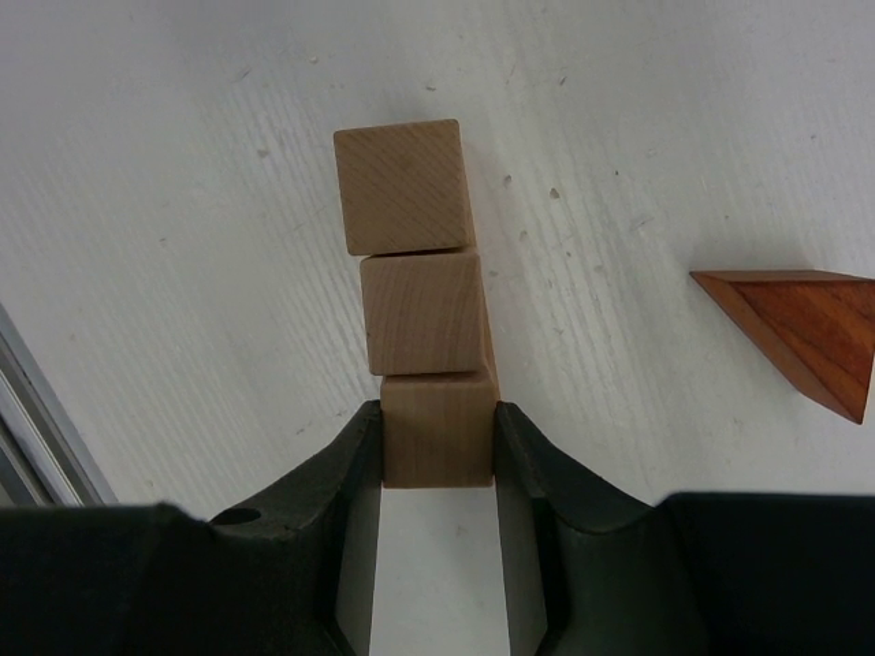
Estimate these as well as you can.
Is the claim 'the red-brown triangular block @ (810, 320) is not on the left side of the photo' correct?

yes

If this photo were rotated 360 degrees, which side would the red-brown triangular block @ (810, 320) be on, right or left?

right

